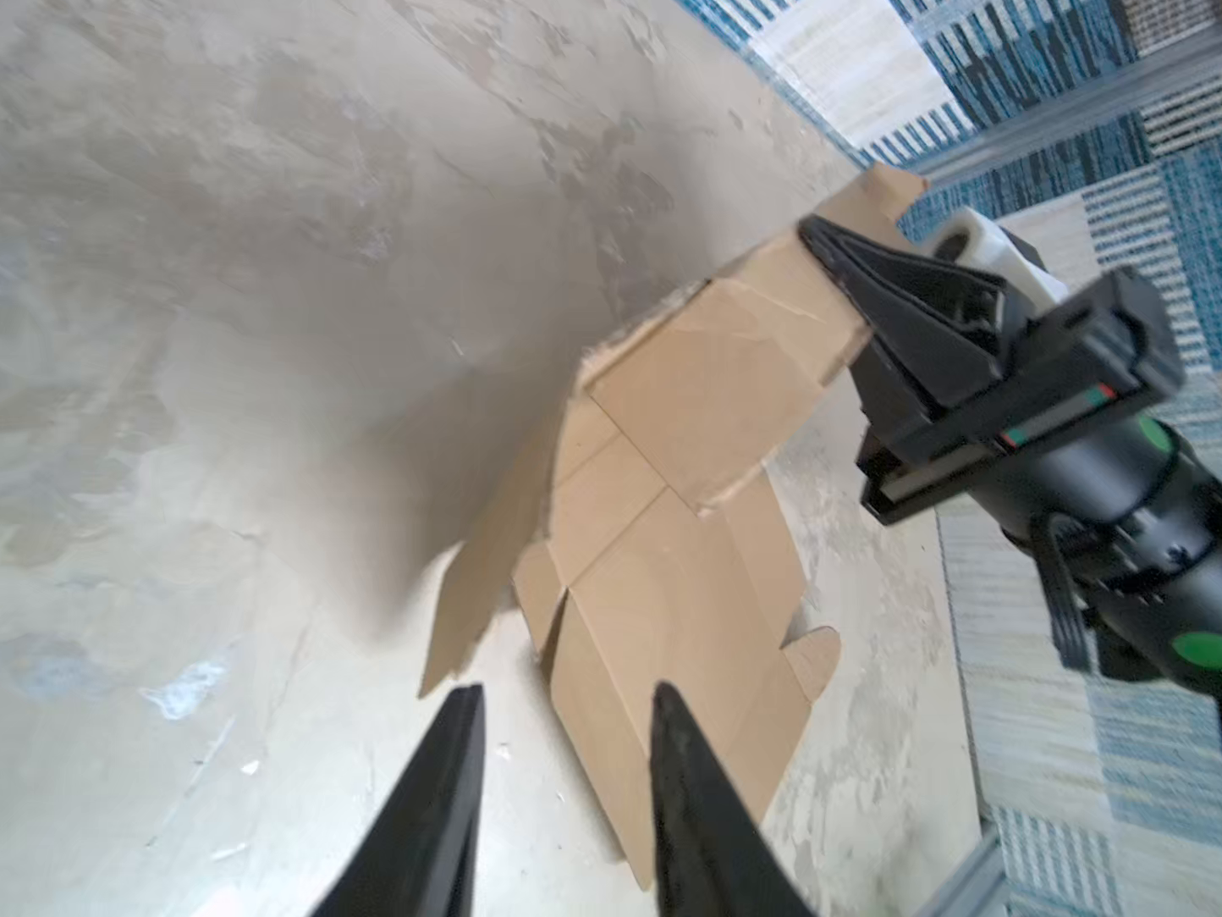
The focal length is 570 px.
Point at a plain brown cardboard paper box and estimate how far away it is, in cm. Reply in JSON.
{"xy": [632, 530], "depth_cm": 33.5}
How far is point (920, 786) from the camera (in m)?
0.526
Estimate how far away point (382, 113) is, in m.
0.277
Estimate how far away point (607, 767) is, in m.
0.273
